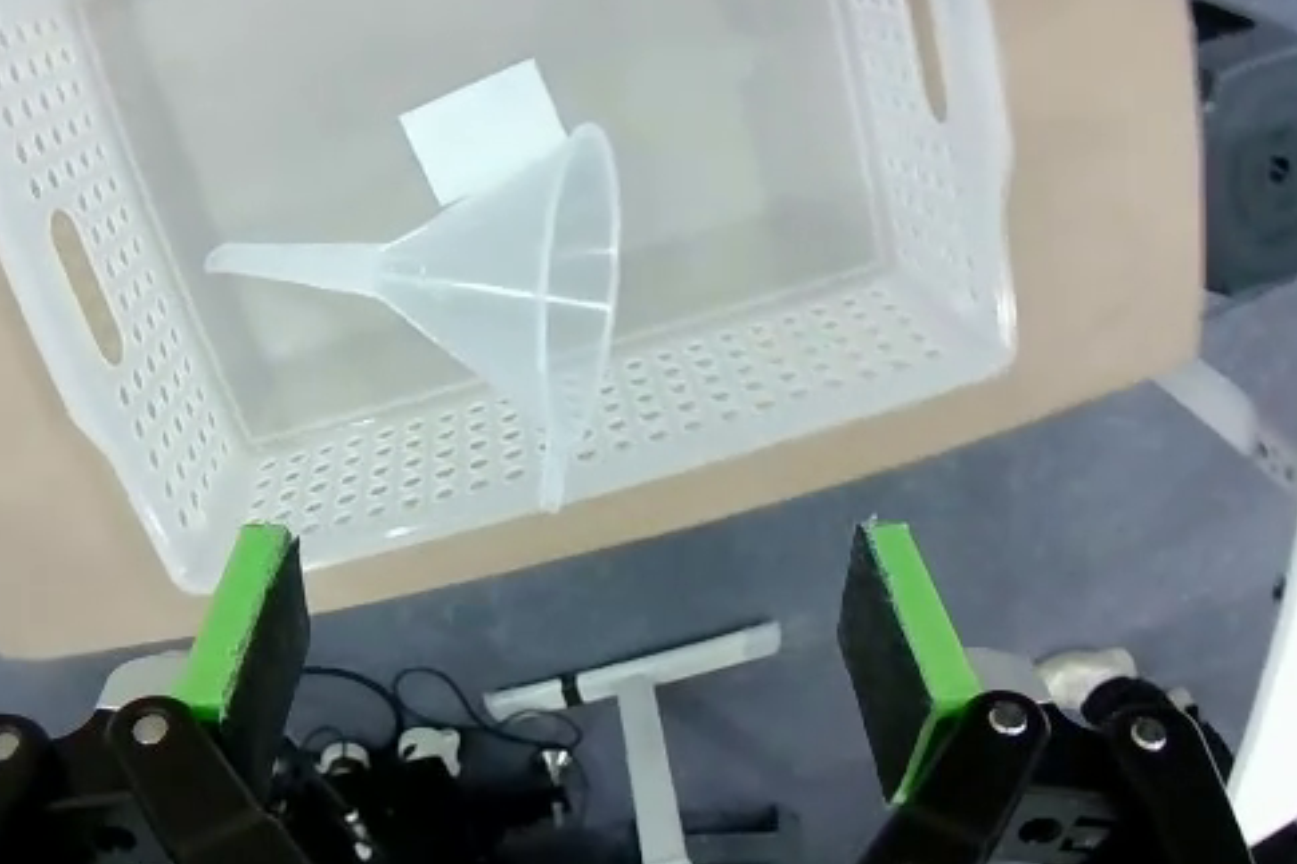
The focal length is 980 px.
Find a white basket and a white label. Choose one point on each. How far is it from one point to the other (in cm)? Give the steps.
White basket: at (102, 97), depth: about 31.8 cm
White label: at (496, 124), depth: about 33.2 cm
Offset across the image: about 14.0 cm
Depth offset = 33.2 - 31.8 = 1.4 cm
Total distance = sqrt(offset across the image^2 + depth offset^2) = sqrt(14.0^2 + 1.4^2) = 14.1 cm
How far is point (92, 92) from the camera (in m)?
0.313
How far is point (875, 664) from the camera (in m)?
0.115
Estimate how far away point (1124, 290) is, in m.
0.367
